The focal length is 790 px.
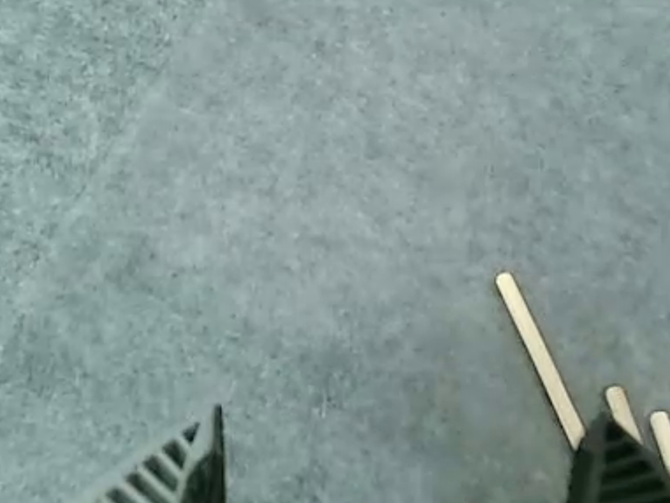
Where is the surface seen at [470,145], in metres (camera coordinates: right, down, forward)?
(0.047, -0.037, 0.286)

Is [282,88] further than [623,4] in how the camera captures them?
No

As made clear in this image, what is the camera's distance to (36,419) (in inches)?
9.49

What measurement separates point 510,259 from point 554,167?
0.125 ft

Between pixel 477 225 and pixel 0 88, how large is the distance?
6.64 inches

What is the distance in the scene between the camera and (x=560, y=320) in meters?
0.274

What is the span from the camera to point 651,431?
269 mm

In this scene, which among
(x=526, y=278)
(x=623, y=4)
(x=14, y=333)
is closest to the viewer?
(x=14, y=333)

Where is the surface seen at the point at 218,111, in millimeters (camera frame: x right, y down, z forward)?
(-40, -48, 276)

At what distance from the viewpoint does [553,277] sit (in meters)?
0.277

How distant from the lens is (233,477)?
24.5cm

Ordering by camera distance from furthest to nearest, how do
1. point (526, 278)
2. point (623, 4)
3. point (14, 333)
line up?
point (623, 4) > point (526, 278) > point (14, 333)

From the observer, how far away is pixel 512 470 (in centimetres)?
25.8

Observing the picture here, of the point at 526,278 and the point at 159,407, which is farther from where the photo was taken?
the point at 526,278

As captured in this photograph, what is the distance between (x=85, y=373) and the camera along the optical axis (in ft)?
0.809

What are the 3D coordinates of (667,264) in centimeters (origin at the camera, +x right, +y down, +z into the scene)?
(11.5, 0.5, 28.5)

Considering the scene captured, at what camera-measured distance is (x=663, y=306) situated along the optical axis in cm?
28.0

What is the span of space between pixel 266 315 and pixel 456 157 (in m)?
0.088

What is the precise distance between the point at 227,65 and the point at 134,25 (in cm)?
3.5

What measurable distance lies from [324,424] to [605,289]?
0.108 meters

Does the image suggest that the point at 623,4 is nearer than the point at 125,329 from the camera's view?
No

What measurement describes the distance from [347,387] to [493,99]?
116 millimetres

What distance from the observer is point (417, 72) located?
290 millimetres
